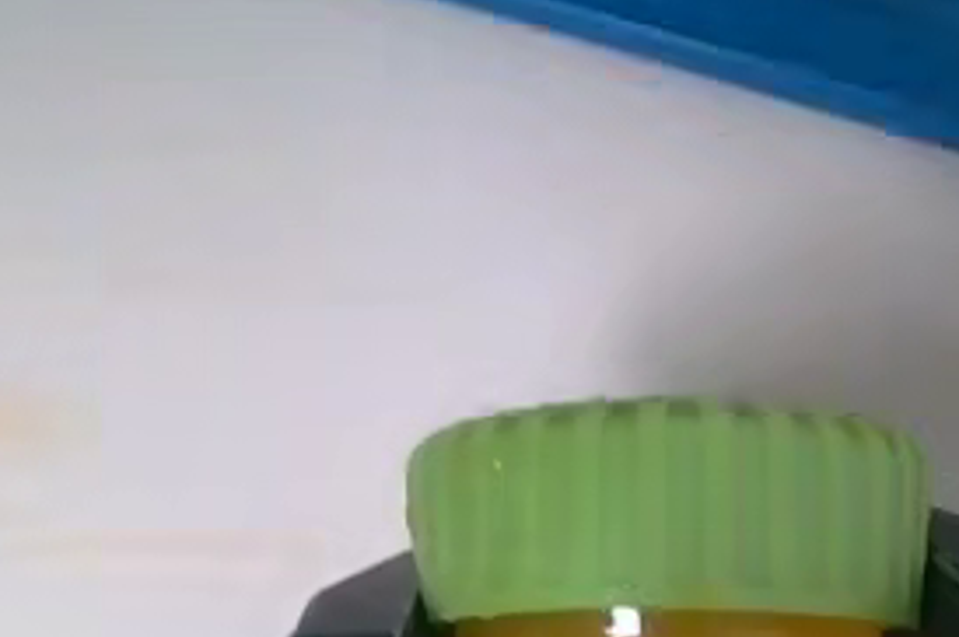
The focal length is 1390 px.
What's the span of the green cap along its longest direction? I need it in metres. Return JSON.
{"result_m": 0.032}
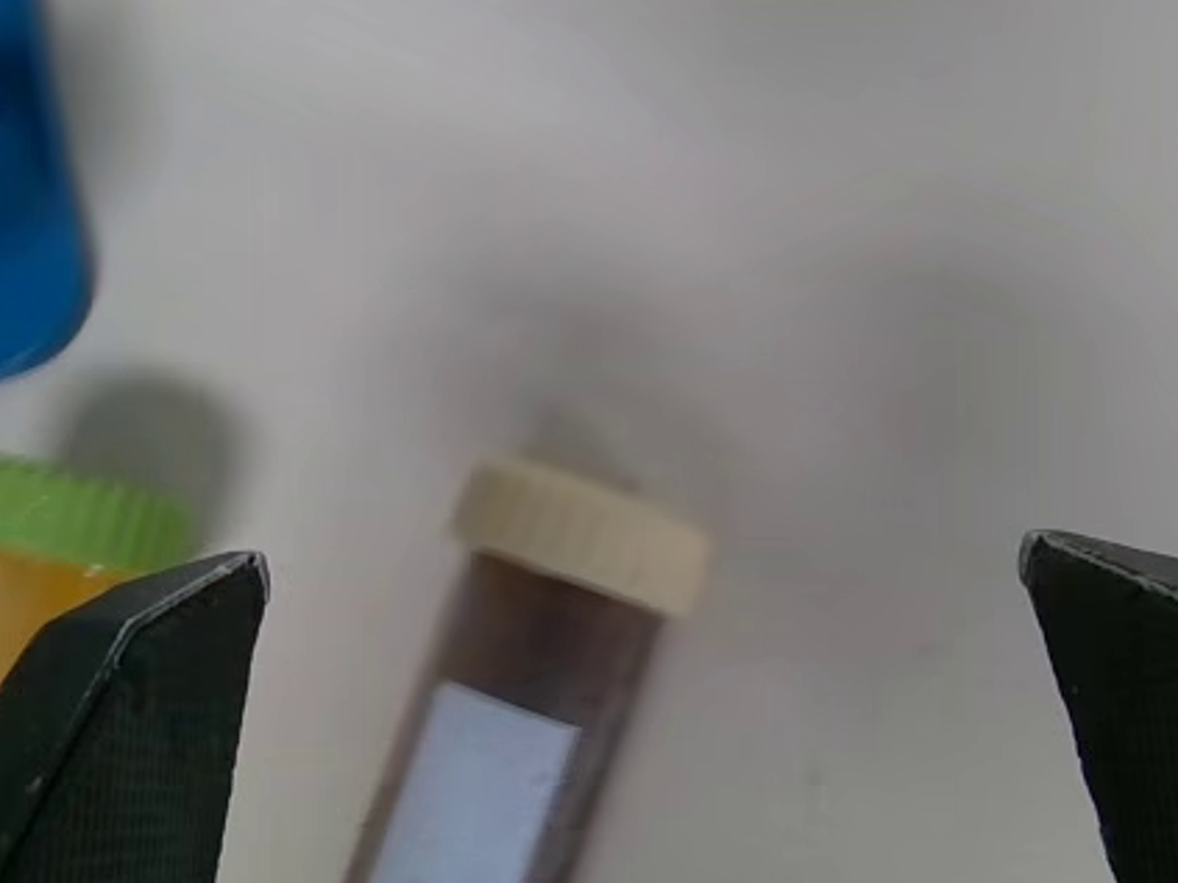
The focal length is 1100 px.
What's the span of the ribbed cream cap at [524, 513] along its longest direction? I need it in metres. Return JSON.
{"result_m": 0.034}
